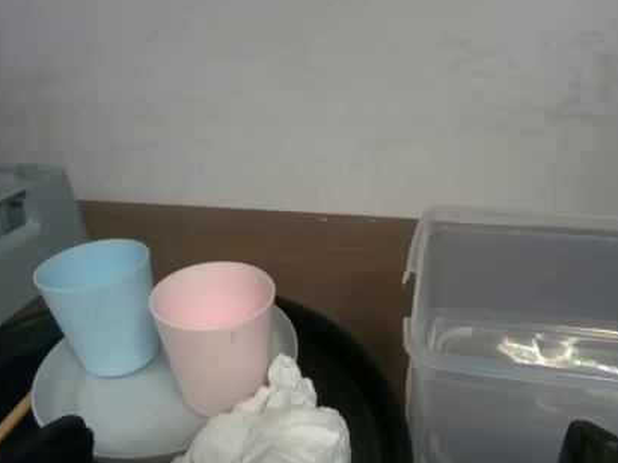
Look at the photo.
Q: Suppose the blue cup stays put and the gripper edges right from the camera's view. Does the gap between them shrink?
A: no
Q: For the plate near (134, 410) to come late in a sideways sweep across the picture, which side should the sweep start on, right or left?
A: right
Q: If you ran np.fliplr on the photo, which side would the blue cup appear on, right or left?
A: right
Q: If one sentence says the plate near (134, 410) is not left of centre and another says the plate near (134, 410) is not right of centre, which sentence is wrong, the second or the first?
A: the first
